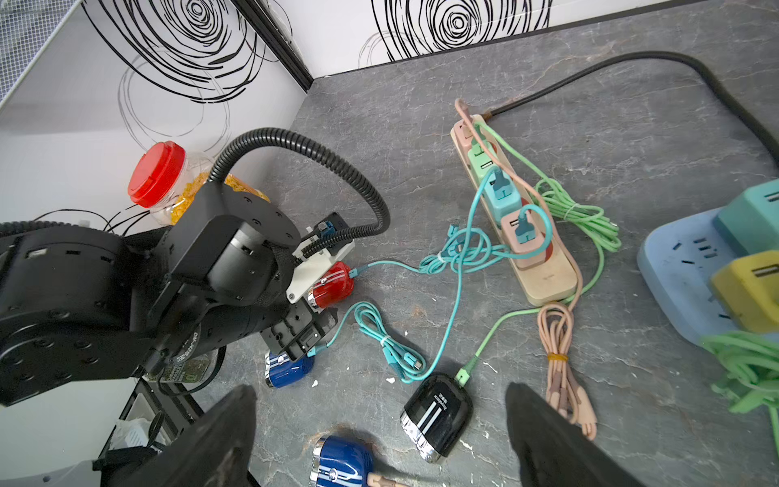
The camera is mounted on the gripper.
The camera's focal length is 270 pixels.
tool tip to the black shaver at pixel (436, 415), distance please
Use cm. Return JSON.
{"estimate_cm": 20.7}

